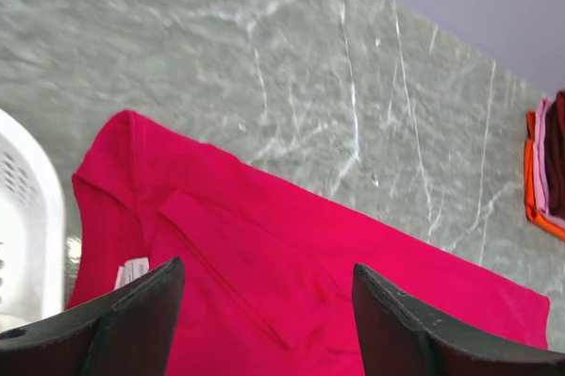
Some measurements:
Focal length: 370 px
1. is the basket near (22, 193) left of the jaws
Yes
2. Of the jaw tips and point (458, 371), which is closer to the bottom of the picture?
Point (458, 371)
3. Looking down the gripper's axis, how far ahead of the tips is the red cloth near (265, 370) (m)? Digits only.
0.029
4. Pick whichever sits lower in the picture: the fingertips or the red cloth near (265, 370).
The red cloth near (265, 370)
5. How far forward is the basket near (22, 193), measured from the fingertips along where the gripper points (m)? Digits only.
0.082
